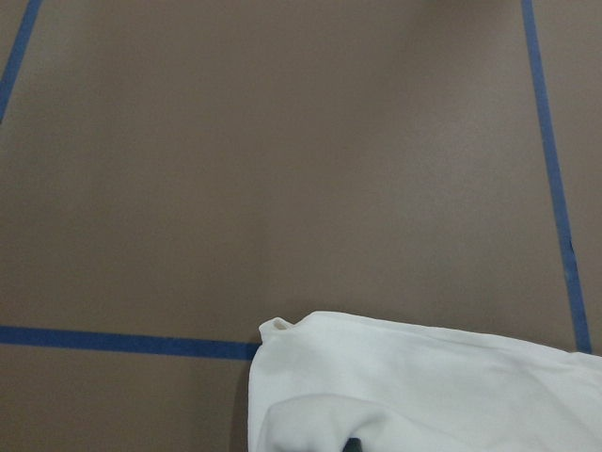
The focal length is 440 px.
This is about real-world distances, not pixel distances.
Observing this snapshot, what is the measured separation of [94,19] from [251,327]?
10.40 inches

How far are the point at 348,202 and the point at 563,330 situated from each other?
159mm

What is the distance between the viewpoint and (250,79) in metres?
0.32

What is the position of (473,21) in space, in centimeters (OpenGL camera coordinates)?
(14.2, 17.1, -36.0)

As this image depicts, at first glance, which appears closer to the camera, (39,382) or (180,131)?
(39,382)

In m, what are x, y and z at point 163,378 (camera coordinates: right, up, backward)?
(-0.080, -0.086, -0.253)

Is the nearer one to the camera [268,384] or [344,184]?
[268,384]

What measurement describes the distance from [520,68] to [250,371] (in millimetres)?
308

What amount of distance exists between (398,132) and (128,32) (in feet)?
0.71

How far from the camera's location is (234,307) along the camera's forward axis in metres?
0.27

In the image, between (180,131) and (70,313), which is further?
(180,131)

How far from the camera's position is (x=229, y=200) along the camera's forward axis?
29.2 cm

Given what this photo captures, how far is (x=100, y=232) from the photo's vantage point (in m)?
0.28

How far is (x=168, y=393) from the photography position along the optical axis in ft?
0.82

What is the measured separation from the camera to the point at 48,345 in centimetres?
25.6

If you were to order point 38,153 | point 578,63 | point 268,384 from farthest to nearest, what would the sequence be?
point 578,63
point 38,153
point 268,384

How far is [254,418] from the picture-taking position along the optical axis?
23.5cm

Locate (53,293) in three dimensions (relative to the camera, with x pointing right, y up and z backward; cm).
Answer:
(-15.1, -3.9, -26.5)

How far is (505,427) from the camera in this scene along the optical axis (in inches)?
9.85

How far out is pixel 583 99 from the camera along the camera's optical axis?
34.2 centimetres

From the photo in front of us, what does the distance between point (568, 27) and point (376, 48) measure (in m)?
0.17

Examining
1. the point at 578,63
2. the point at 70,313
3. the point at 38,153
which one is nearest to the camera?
the point at 70,313

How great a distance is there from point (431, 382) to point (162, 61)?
28.8 centimetres
